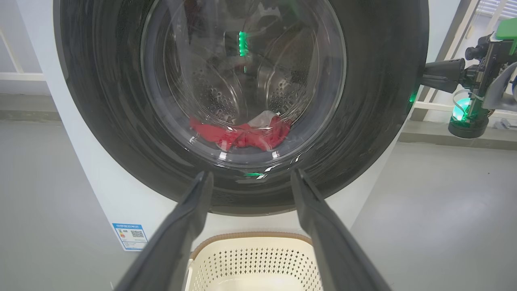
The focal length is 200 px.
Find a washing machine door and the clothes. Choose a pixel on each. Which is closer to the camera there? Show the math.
Washing machine door: at (101, 100), depth ~ 27.4 cm
Clothes: at (242, 135), depth ~ 41.4 cm
Compare the depths: 27.4 < 41.4
Closer: washing machine door
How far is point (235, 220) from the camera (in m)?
0.471
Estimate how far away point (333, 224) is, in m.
0.069
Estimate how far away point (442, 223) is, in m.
0.739
